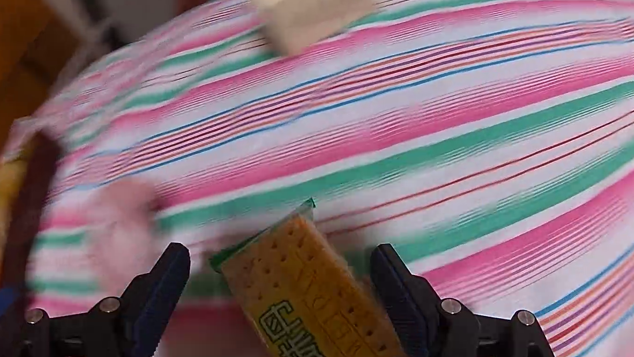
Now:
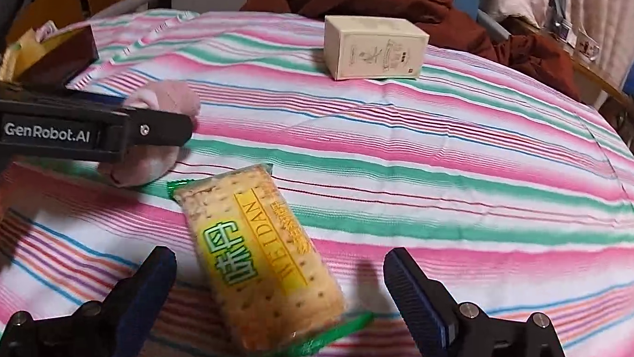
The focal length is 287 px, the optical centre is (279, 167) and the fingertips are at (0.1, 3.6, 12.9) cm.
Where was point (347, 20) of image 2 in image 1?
out of view
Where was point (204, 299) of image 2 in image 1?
out of view
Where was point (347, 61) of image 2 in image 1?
[292, 32]
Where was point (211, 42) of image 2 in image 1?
[150, 80]
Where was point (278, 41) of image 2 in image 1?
[215, 39]
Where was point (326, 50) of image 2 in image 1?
[265, 29]
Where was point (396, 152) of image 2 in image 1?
[389, 133]
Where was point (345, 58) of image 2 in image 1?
[289, 30]
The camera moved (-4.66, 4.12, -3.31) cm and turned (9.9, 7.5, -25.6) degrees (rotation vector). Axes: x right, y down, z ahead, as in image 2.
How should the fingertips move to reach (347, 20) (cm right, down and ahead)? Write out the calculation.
Same point in image 1: out of view, so can't triangulate
Depth ≈ 24.6 cm
Right of the camera ≈ 6.5 cm
Down from the camera ≈ -14.3 cm
From the fingertips = (right, down, depth) - fingertips = (6.5, -14.3, 24.6) - (0.1, 3.6, 12.9) = (6.4, -17.9, 11.7) cm
If I closed now, would that point be between the fingertips? no
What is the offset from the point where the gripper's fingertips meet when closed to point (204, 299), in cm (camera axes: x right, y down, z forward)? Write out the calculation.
Same point in image 1: out of view, so can't triangulate
Depth ≈ 11.5 cm
Right of the camera ≈ -3.3 cm
Down from the camera ≈ 5.8 cm
From the fingertips = (right, down, depth) - fingertips = (-3.3, 5.8, 11.5) - (0.1, 3.6, 12.9) = (-3.4, 2.2, -1.4) cm
If I closed now, would that point be between the fingertips? maybe
